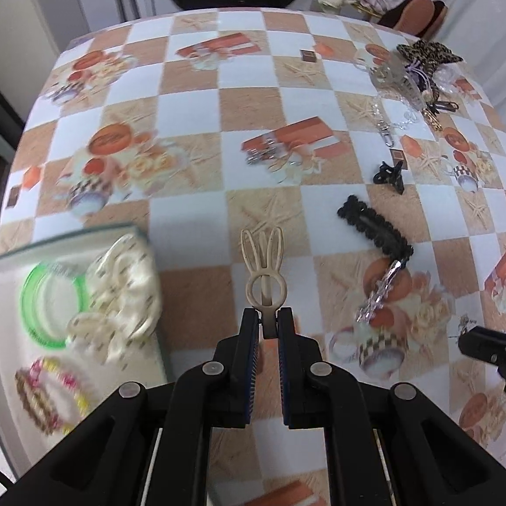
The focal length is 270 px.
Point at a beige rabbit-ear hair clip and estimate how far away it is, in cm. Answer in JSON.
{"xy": [265, 272], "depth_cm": 12.9}
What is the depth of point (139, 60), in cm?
25.4
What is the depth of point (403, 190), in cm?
24.7
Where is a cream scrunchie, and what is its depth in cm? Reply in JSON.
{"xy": [122, 294], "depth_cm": 14.7}
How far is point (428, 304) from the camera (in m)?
0.224
